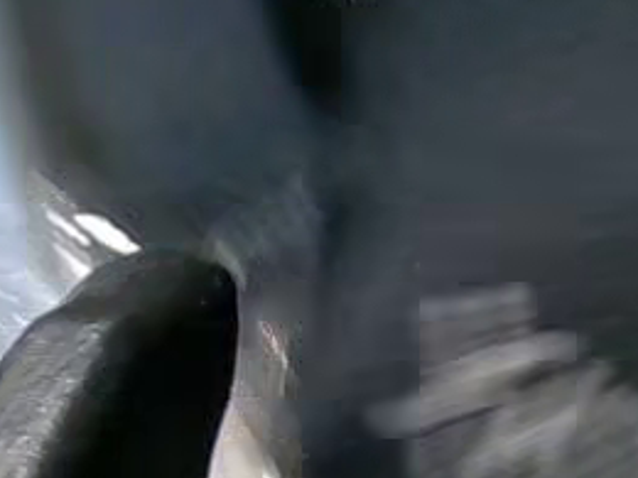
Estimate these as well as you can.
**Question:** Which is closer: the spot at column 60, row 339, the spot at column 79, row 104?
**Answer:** The spot at column 60, row 339

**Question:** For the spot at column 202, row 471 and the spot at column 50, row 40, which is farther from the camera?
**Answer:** The spot at column 50, row 40

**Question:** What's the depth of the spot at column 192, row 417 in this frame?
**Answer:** 0.086 meters

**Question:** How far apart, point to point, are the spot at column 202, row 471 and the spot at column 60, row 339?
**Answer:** 0.022 meters

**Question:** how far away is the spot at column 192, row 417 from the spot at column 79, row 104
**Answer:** 0.197 meters

